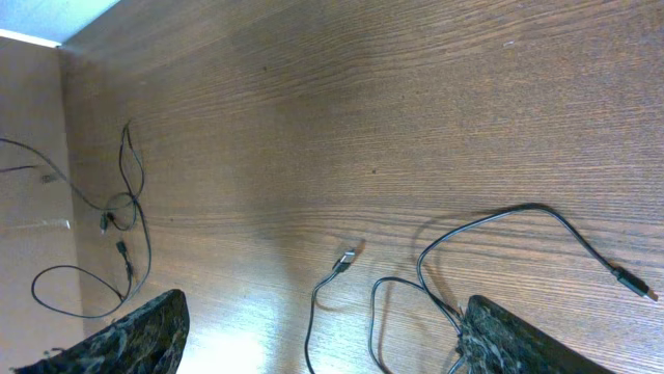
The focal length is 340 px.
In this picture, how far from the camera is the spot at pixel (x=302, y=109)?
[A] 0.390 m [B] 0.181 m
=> [A] 0.390 m
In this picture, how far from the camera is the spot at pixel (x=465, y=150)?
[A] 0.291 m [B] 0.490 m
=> [A] 0.291 m
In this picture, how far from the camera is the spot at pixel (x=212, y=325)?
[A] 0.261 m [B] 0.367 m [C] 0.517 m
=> [C] 0.517 m
